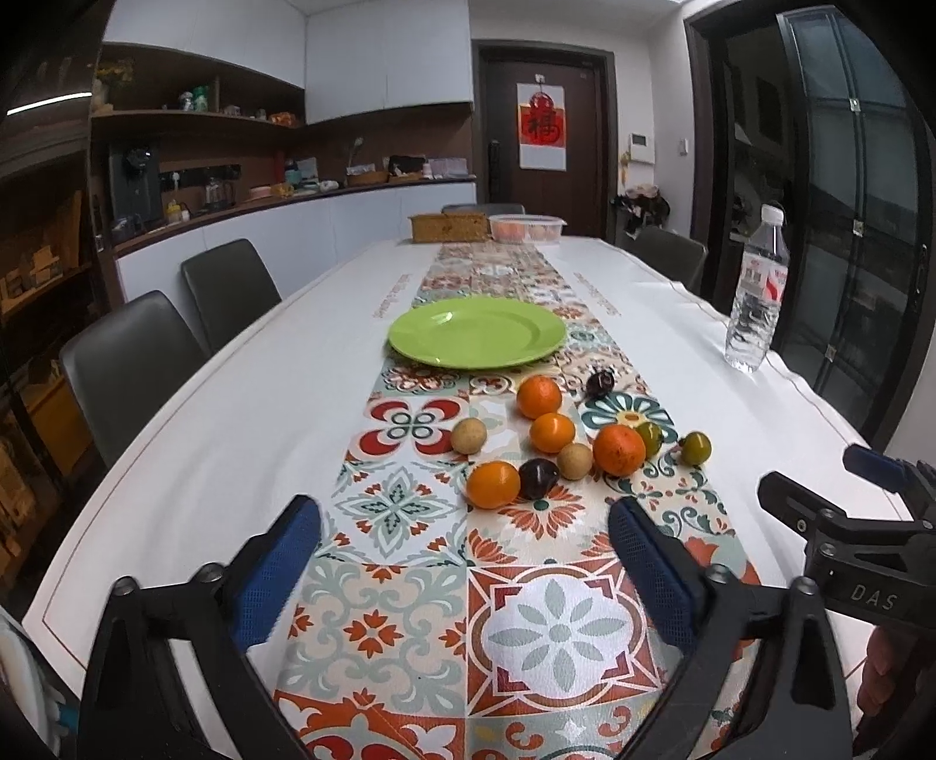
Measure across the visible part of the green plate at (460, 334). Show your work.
Real span ≈ 21.5 cm
Opposite edges: (389, 332), (565, 332)
Apparent span = 565 - 389 = 176 px
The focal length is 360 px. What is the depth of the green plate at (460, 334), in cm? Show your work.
Depth = focal length * real span / apparent span = 360 * 21.5 / 176 = 44.0 cm
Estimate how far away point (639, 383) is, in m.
0.355
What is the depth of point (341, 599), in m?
0.174
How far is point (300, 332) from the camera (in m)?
0.512
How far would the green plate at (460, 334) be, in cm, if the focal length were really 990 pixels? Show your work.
Depth = focal length * real span / apparent span = 990 * 21.5 / 176 = 120.9 cm
